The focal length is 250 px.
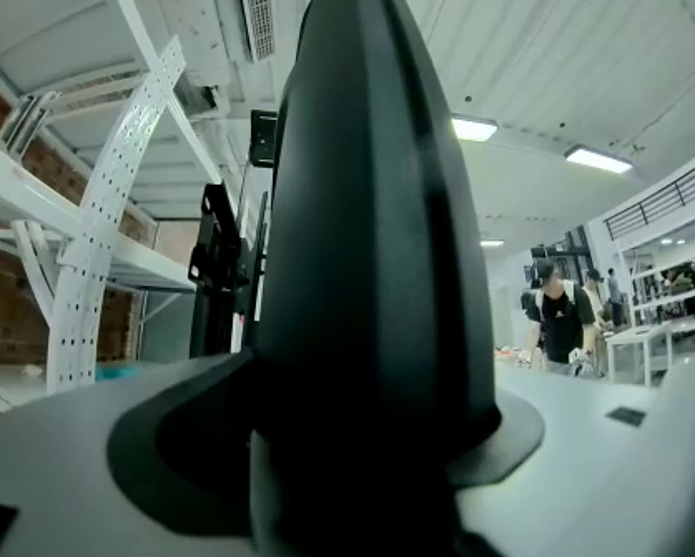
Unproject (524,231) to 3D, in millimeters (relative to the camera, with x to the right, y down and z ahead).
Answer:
(3683, -817, 4614)

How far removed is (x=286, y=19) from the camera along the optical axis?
0.918m

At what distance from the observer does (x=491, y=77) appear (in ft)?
4.415

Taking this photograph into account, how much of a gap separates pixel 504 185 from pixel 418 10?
2659 millimetres

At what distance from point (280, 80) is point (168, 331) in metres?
1.777

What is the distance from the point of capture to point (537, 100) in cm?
150.9

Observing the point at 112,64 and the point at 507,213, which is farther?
the point at 507,213

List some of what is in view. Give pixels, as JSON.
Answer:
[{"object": "screen", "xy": [366, 215]}]

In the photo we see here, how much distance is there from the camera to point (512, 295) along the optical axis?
536.7cm

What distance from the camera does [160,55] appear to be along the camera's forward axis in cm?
35.0

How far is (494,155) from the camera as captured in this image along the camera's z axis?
231.4 cm

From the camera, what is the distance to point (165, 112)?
473mm

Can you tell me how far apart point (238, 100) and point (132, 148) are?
160.7cm

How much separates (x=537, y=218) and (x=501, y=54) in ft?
12.859

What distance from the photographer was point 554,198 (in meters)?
3.324

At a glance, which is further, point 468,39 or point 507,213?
point 507,213

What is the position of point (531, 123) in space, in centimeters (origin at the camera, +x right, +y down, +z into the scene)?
(176.2, -133.7, 177.7)

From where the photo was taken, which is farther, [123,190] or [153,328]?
[153,328]
